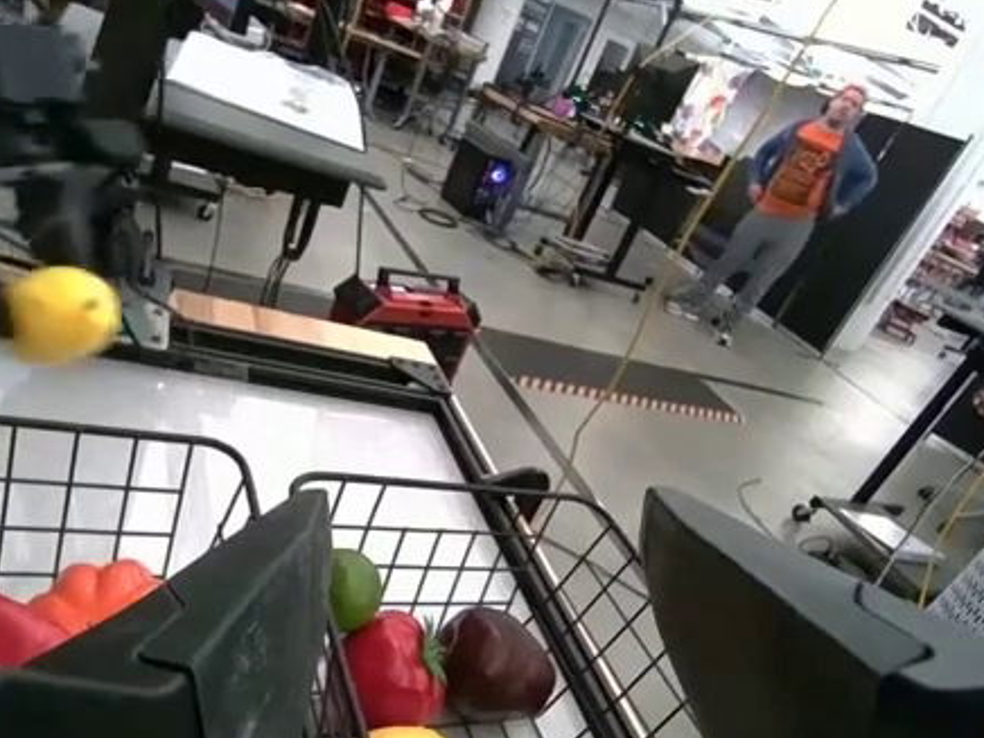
<question>If the robot was trying to centre the yellow lemon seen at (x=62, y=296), did its aim overshoot to the right?</question>
<answer>yes</answer>
<question>Looking at a see-through print of this image from the printed side, is the yellow lemon to the left or right of the red tomato seen at (x=393, y=653)?</question>
<answer>left</answer>
<question>Measuring in pixels up from the bottom edge of the photo, is the red tomato seen at (x=393, y=653) at a lesser height than the yellow lemon?</question>
<answer>yes</answer>
